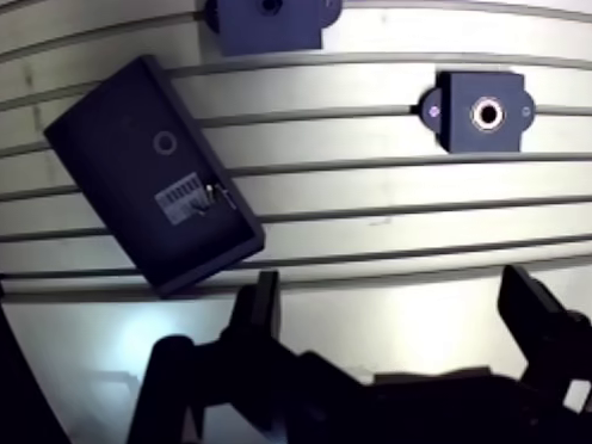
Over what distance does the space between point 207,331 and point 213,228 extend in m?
0.124

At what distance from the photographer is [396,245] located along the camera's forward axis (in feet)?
1.514

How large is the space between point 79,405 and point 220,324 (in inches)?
10.46

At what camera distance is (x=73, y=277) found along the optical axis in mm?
479

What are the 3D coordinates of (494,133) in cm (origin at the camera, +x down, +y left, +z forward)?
(-8.2, -18.2, 38.7)

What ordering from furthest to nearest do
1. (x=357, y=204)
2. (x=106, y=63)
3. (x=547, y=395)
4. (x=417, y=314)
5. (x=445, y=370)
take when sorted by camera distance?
(x=445, y=370), (x=417, y=314), (x=357, y=204), (x=106, y=63), (x=547, y=395)

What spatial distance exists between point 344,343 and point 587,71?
399mm

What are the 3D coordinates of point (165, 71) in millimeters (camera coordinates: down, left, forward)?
(-139, 121, 395)

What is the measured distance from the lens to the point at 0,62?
37.9 centimetres

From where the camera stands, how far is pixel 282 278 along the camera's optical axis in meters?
0.481

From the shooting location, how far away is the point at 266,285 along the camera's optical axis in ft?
0.499

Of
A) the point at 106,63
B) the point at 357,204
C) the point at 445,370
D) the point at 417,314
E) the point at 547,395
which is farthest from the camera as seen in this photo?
the point at 445,370

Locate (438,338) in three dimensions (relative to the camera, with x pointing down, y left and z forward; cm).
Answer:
(13.5, -16.5, 50.1)

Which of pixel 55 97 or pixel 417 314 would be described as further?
pixel 417 314

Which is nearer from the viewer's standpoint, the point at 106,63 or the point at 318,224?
the point at 106,63

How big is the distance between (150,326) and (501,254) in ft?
1.309

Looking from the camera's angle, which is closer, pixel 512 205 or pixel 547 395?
pixel 547 395

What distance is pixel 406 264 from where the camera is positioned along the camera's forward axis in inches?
18.61

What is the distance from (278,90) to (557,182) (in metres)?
0.308

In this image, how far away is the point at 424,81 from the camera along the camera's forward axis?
0.394 metres

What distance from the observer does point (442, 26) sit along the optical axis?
1.219 feet

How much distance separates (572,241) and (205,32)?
17.88 inches

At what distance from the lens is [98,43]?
0.375m
